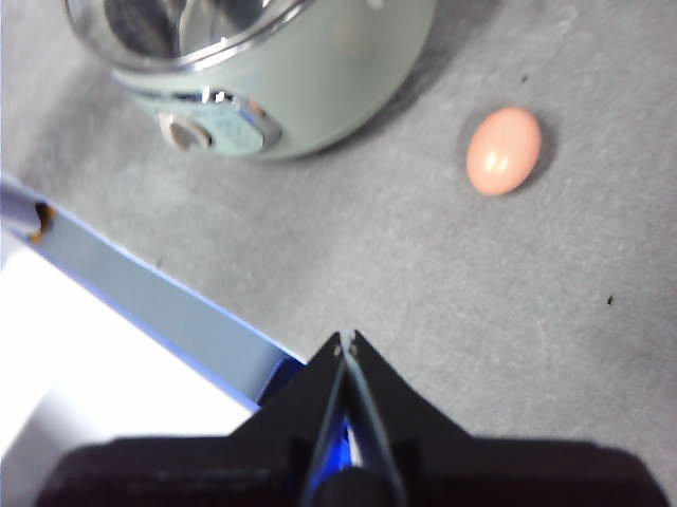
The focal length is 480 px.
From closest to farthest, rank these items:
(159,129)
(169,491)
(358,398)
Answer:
(169,491), (358,398), (159,129)

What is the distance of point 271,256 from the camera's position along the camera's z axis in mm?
383

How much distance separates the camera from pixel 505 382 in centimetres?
29.8

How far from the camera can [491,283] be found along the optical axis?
1.037ft

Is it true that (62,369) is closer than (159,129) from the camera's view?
Yes

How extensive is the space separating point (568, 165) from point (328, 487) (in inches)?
11.99

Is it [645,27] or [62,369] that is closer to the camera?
[645,27]

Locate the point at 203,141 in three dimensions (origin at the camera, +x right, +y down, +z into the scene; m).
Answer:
(-0.100, -0.078, 0.335)

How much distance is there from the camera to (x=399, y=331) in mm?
330

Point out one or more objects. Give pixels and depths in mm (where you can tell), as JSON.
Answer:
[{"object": "blue strip", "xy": [147, 295]}, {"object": "egg", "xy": [505, 151], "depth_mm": 301}]

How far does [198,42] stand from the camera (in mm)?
413

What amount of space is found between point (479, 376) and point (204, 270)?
0.236 meters

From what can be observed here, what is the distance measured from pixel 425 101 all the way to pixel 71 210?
36.1 centimetres

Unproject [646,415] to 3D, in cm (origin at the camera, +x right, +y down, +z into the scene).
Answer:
(16.7, 9.2, 26.7)

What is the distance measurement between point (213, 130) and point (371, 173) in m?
0.121

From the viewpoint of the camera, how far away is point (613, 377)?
0.277 meters

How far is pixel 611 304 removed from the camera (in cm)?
28.7

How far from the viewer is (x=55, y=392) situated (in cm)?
41.6
